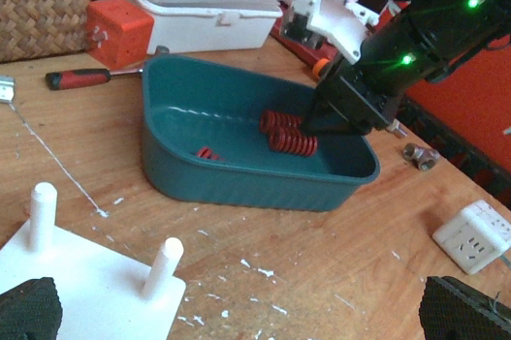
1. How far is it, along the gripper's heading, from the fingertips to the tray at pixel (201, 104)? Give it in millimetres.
355 mm forward.
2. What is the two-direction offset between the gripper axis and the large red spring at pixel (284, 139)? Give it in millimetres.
Aligning the claw with the large red spring at pixel (284, 139) in the gripper's own frame takes 51 mm right and 91 mm down.
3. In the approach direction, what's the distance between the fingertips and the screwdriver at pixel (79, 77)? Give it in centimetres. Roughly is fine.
Something like 32 cm.
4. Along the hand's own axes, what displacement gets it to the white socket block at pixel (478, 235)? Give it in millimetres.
Shift 254 mm right, 171 mm down and 257 mm forward.
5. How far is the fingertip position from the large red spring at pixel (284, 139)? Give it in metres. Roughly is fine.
approx 0.35 m
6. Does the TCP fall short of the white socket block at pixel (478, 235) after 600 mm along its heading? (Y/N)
N
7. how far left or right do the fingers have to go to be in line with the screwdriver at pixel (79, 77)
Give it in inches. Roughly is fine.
It's 7 in left.
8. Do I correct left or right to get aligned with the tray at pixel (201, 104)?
Left, no doubt.
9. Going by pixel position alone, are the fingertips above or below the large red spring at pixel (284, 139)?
In the shot, the fingertips are below the large red spring at pixel (284, 139).
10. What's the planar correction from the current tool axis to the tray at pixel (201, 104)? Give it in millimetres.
The in-plane displacement from the gripper axis to the tray at pixel (201, 104) amounts to 46 mm left and 57 mm down.
